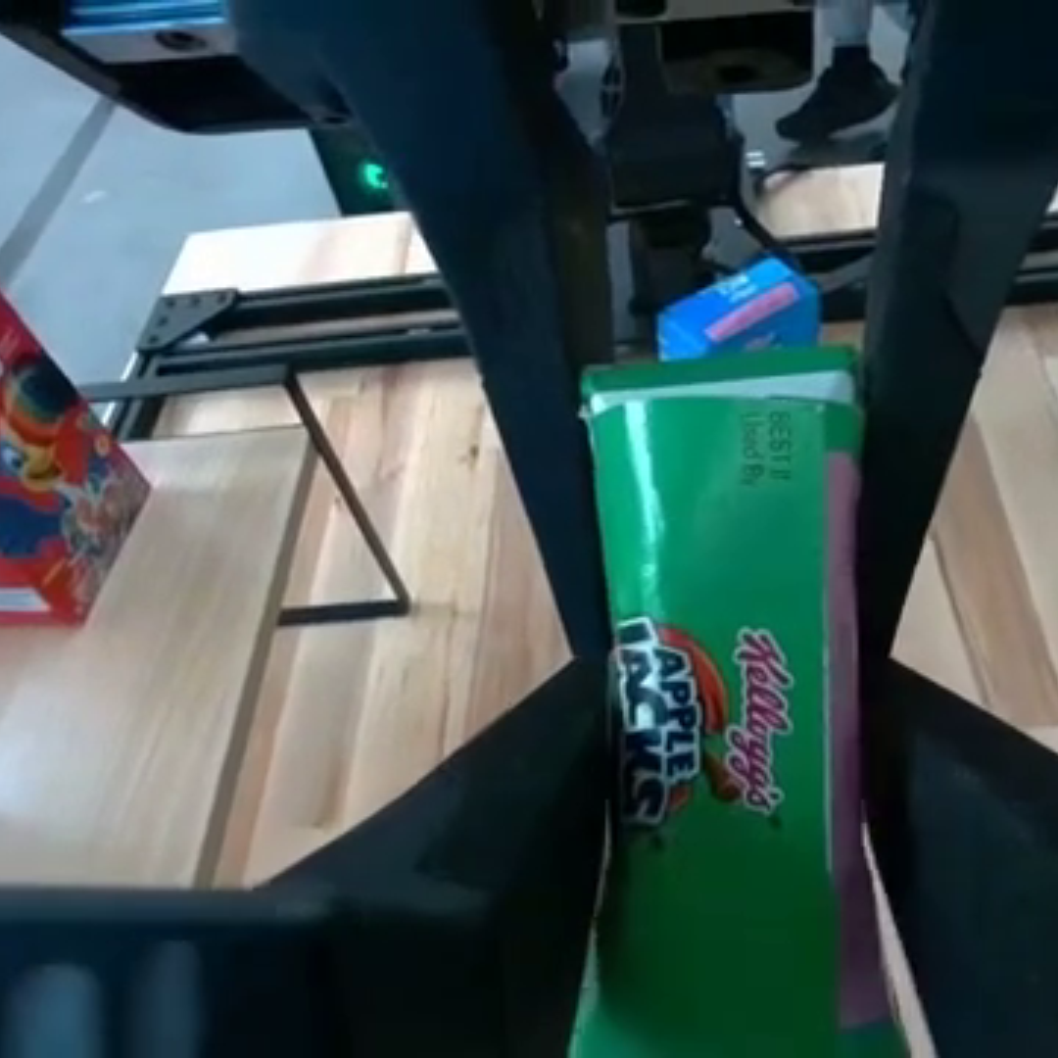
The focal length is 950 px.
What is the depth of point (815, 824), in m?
0.085
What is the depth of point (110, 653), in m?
0.356
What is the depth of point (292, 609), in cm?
54.7
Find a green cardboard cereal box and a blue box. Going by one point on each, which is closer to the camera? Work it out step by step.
Green cardboard cereal box: at (733, 968), depth ≈ 8.4 cm
Blue box: at (753, 310), depth ≈ 47.8 cm
Depths: 8.4 < 47.8
Closer to the camera: green cardboard cereal box
